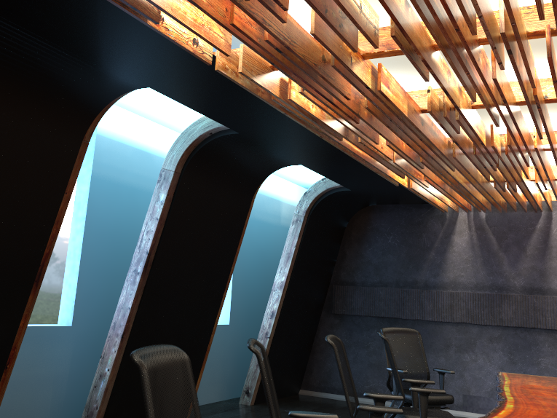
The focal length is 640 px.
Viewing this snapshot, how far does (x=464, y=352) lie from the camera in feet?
32.2

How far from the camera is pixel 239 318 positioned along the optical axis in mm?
10065

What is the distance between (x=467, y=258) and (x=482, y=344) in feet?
4.07

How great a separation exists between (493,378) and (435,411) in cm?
396

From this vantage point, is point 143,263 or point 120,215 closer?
point 143,263

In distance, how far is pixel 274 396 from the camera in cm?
385

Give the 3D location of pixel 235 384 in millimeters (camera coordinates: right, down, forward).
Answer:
(-651, 2599, 9951)

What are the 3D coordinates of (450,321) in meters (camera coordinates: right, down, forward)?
(2.55, 1.65, 9.93)

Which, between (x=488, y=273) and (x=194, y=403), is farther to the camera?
(x=488, y=273)

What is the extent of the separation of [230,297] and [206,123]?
4080mm

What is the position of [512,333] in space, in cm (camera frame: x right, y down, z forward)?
(332, 174, 956)

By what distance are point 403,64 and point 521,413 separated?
2.91 metres

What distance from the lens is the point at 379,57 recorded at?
169 inches

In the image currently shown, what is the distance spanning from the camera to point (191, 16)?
3531mm

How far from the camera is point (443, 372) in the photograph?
748 centimetres

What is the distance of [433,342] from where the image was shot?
32.9ft

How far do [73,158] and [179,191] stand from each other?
155cm

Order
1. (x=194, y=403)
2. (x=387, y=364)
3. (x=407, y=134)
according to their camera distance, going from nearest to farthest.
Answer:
(x=194, y=403) → (x=407, y=134) → (x=387, y=364)

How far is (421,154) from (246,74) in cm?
267

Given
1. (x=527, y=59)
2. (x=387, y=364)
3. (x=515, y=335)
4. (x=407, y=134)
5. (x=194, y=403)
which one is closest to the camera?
(x=194, y=403)

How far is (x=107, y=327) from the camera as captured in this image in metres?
7.35

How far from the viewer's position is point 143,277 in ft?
21.3

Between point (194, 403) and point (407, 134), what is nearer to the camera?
point (194, 403)
